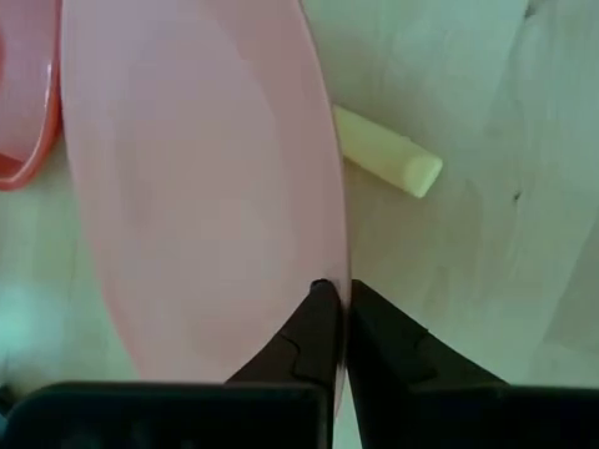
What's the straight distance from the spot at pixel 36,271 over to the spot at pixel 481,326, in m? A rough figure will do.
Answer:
0.31 m
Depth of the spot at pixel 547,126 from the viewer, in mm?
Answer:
162 mm
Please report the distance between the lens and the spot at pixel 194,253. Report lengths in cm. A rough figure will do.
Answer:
16 cm
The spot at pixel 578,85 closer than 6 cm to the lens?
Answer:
no
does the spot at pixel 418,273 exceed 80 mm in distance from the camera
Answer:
yes
